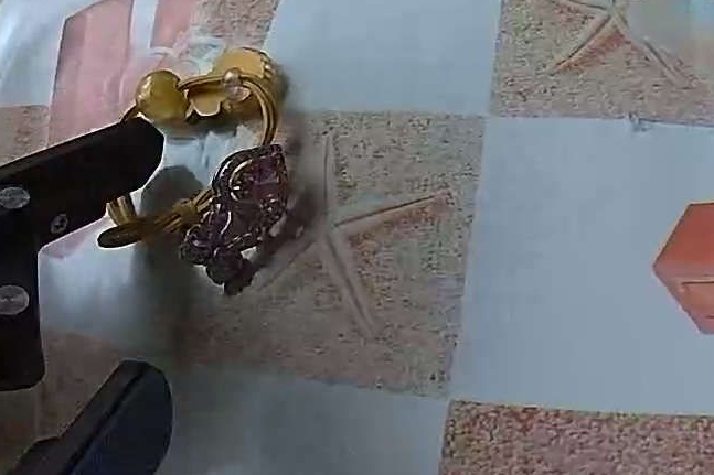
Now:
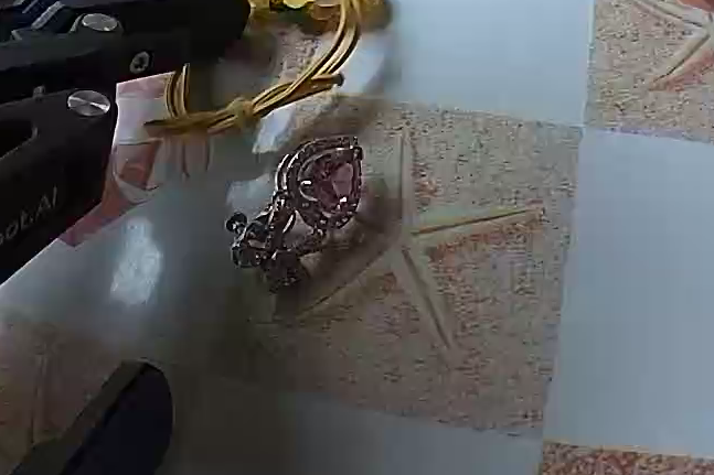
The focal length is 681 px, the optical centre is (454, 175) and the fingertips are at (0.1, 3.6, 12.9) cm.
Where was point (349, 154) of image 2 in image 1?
[272, 161]
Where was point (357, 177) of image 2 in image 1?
[282, 180]
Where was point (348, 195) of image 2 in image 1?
[276, 196]
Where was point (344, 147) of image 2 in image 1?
[268, 154]
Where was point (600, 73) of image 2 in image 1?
[504, 64]
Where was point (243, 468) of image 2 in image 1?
[195, 435]
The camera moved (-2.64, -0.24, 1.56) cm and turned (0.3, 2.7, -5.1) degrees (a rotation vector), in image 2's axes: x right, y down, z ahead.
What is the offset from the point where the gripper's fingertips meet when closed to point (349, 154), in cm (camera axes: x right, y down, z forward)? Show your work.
Match in image 1: (272, 161)
Lens distortion: small
Corrected for the turn = (272, 161) rotated by (-0.3, -2.7, 5.1) degrees = (239, 147)
Shift in x = 239 − 349 = -110 px
Pixels from centre = 239 − 454 = -215 px
Depth = (focal length × move right − pixels from centre × move ahead) ÷ shift = (681 × (-2.64) − (-215) × 1.56) ÷ (-110) = (-1797.84 − (-335.4)) ÷ (-110) = -1462.44 ÷ (-110) = 13.3 cm
Right of the camera = (x − centre x) × depth ÷ focal length = (349 − 454) × 13.3 ÷ 681 = -2.1 cm
Down from the camera = (y − centre y) × depth ÷ focal length = (154 − 175) × 13.3 ÷ 681 = -0.4 cm
From the fingertips = (right, down, depth) − fingertips = (-2.1, -0.4, 13.3) − (0.1, 3.6, 12.9) = (-2.2, -4.0, 0.4) cm
Between the fingers? no
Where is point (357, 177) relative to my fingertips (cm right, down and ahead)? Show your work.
Match in image 1: (282, 180)
Lens distortion: small
Corrected for the turn = (282, 180) rotated by (-0.3, -2.7, 5.1) degrees = (248, 167)
Shift in x = 248 − 357 = -109 px
Pixels from centre = 248 − 454 = -206 px
Depth = (focal length × move right − pixels from centre × move ahead) ÷ shift = (681 × (-2.64) − (-206) × 1.56) ÷ (-109) = (-1797.84 − (-321.36)) ÷ (-109) = -1476.48 ÷ (-109) = 13.5 cm
Right of the camera = (x − centre x) × depth ÷ focal length = (357 − 454) × 13.5 ÷ 681 = -1.9 cm
Down from the camera = (y − centre y) × depth ÷ focal length = (177 − 175) × 13.5 ÷ 681 = 0.0 cm
From the fingertips = (right, down, depth) − fingertips = (-1.9, 0.0, 13.5) − (0.1, 3.6, 12.9) = (-2.0, -3.6, 0.6) cm
Between the fingers? no
